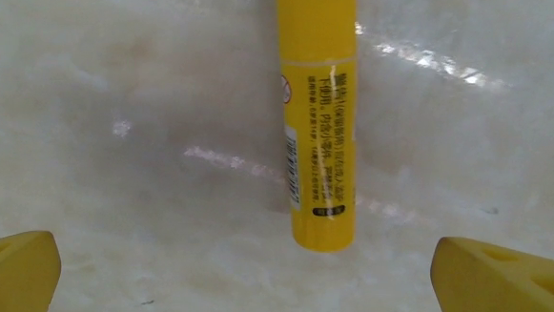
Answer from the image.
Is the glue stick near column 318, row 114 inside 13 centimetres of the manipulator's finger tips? yes
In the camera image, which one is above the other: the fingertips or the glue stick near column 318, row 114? the glue stick near column 318, row 114
